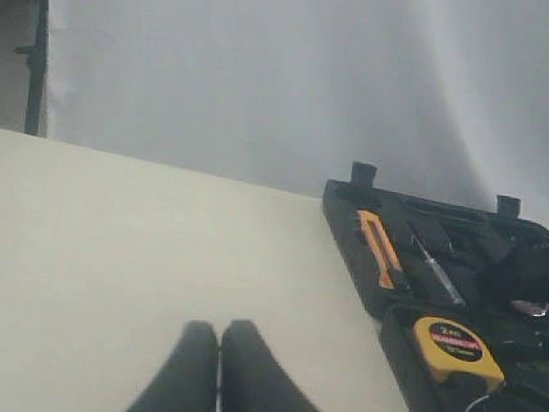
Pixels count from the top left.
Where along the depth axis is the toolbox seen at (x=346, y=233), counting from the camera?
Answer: The camera sees the toolbox seen at (x=346, y=233) at a depth of 56.0 cm.
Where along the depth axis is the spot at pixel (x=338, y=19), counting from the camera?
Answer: The camera sees the spot at pixel (x=338, y=19) at a depth of 65.1 cm.
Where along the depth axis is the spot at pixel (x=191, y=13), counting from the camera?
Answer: The camera sees the spot at pixel (x=191, y=13) at a depth of 64.6 cm.
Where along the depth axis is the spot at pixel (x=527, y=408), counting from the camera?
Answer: The camera sees the spot at pixel (x=527, y=408) at a depth of 40.0 cm.
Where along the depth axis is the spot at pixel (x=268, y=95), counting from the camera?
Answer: The camera sees the spot at pixel (x=268, y=95) at a depth of 68.4 cm.
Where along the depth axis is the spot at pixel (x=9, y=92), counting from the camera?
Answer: The camera sees the spot at pixel (x=9, y=92) at a depth of 199.7 cm.
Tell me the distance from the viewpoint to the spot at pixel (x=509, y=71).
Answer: The estimated depth of the spot at pixel (x=509, y=71) from the camera is 68.2 cm.
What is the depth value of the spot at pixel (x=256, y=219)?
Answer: The spot at pixel (x=256, y=219) sits 56.5 cm from the camera.
